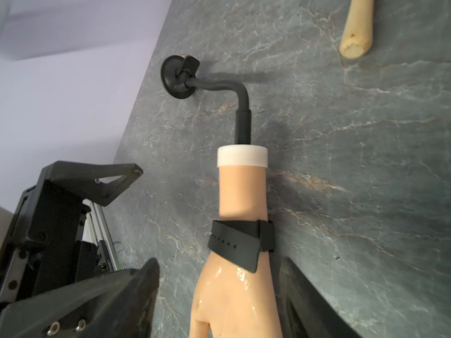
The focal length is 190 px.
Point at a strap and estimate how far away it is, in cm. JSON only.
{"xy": [239, 239], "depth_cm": 13.7}
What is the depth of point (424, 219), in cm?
12.0
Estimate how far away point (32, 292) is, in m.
0.147
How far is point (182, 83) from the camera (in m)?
0.307
